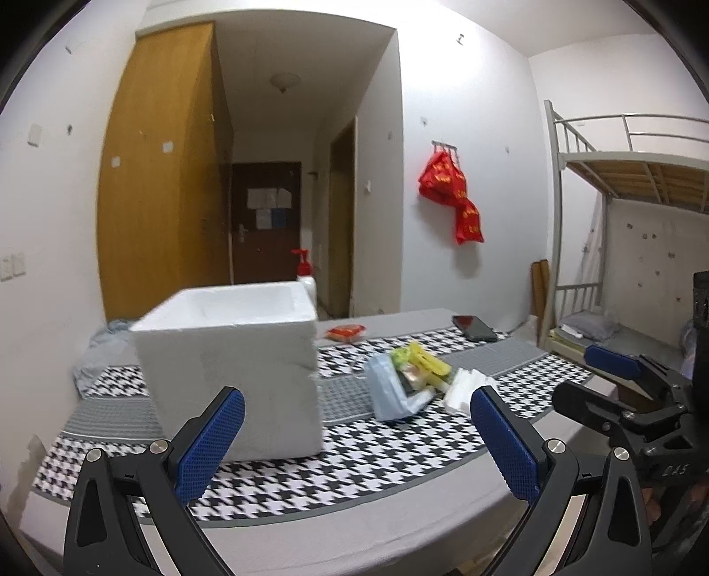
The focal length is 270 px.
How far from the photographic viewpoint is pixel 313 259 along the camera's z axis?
3954mm

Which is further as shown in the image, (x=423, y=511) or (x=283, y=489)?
(x=283, y=489)

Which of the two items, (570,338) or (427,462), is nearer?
(427,462)

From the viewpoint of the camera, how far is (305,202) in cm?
378.3

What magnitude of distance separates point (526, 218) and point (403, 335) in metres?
2.003

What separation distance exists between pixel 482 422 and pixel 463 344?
1.680 ft

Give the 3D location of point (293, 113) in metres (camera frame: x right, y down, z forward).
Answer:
(-0.815, -2.503, 2.787)

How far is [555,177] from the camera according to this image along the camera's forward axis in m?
1.065

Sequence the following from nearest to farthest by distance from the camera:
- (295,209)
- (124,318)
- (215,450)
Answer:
(215,450), (124,318), (295,209)

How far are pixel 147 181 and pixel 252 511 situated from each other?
5.338ft

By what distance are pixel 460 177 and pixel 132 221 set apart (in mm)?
1948

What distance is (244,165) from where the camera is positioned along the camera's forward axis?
3331mm

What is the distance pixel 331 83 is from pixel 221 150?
1361 millimetres

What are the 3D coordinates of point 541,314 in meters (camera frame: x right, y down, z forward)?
(1.659, 0.053, 2.043)

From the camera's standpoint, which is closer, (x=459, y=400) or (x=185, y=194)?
(x=459, y=400)

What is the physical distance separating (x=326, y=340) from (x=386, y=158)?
1506mm

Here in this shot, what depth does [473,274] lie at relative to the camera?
5.907 feet

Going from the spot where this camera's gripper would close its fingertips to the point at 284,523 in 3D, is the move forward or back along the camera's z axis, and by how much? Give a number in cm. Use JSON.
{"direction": "forward", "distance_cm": 4.9}

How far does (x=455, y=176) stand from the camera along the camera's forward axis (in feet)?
4.690

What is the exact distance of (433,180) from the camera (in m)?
1.404

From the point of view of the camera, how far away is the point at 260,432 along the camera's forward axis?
0.241 metres

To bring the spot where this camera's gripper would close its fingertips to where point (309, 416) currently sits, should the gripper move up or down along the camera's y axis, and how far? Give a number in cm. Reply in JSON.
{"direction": "down", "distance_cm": 7.1}

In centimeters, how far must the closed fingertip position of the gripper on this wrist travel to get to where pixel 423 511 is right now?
17.5

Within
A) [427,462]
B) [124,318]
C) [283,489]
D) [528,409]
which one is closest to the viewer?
[283,489]

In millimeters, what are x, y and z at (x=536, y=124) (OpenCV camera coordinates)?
(1703, -1740, 1707)

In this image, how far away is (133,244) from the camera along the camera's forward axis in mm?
1117

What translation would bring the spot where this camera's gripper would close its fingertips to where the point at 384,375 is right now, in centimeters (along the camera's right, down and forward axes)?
(3.6, 5.0, 20.8)
